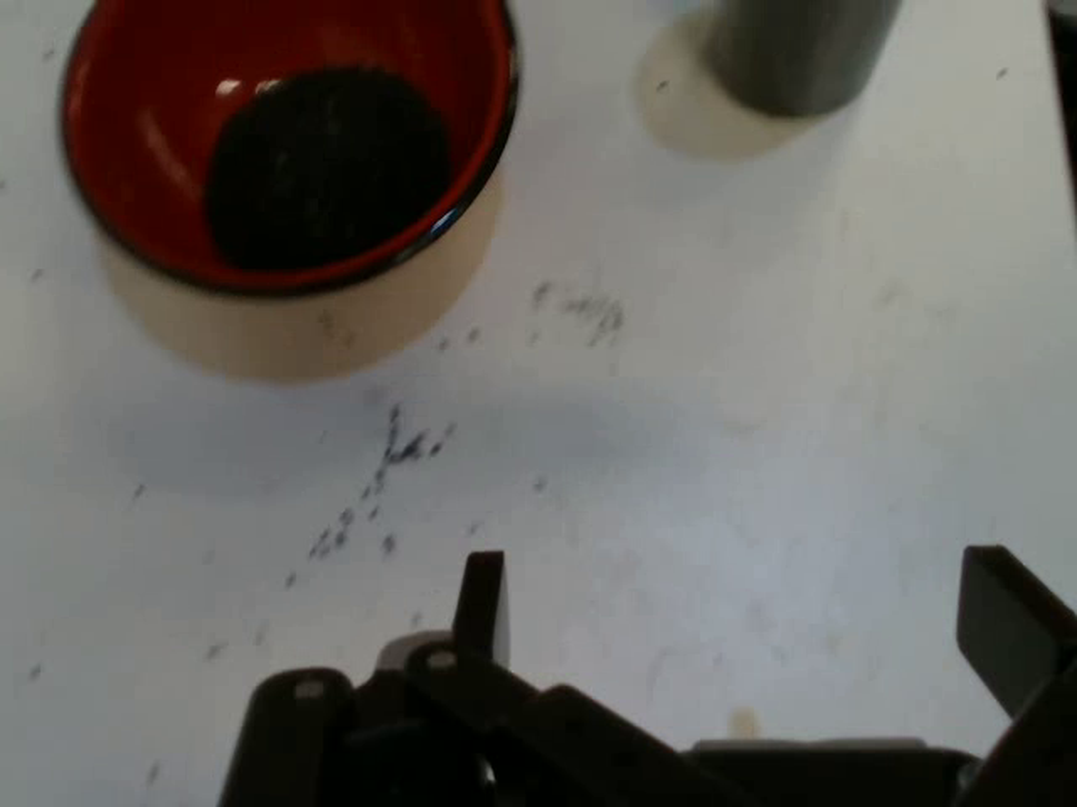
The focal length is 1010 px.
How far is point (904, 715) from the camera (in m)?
0.322
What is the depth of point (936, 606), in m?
0.332
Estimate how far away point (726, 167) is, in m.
0.388
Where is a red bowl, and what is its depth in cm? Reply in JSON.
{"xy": [285, 145], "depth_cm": 39.5}
